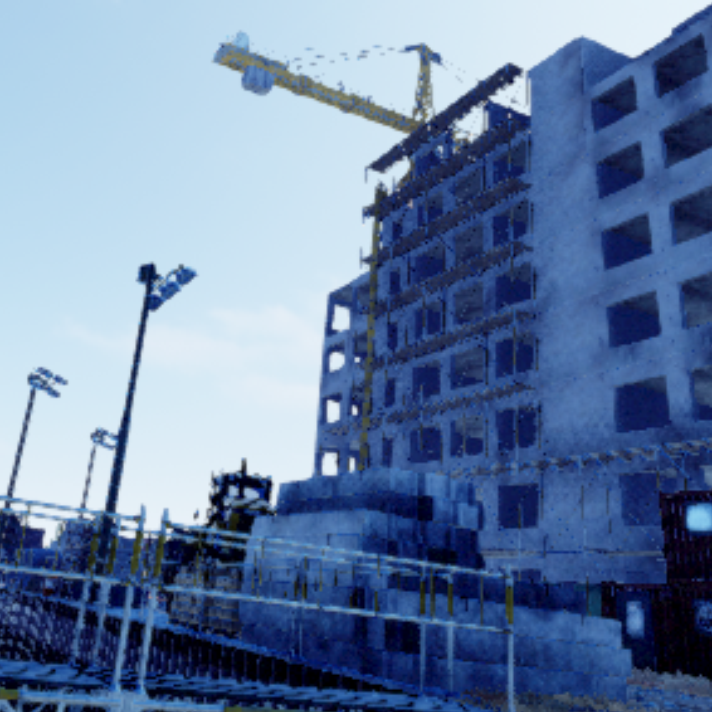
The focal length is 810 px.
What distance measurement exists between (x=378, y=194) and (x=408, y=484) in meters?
46.5

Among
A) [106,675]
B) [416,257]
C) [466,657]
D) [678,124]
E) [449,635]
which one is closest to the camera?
[106,675]

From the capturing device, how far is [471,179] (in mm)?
52682

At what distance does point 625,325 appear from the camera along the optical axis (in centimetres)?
4256

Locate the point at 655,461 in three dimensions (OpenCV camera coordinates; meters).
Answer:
(12.46, 4.06, 37.89)

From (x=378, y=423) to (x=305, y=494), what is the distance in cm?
3975

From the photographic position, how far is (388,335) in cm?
5811

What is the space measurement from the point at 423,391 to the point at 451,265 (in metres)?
8.55

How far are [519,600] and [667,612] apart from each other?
15.1m

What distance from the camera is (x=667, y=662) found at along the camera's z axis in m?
26.5

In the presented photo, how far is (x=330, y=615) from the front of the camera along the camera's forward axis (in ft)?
44.1

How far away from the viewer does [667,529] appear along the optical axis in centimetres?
2716

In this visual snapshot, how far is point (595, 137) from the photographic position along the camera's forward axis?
1737 inches

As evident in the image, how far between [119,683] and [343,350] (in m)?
60.2

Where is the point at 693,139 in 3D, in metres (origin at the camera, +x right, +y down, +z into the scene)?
(16.70, -11.27, 42.05)

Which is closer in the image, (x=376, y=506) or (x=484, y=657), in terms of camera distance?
(x=484, y=657)

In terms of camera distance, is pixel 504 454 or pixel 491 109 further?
pixel 491 109

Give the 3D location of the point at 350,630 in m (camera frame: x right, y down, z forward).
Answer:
(-0.20, 3.93, 12.89)

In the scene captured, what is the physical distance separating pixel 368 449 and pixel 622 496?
68.6 feet

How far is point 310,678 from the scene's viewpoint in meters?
12.4

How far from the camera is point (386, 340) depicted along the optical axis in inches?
2290

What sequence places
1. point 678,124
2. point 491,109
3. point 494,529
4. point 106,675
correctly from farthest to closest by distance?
point 491,109 → point 494,529 → point 678,124 → point 106,675

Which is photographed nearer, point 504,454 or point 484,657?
point 484,657
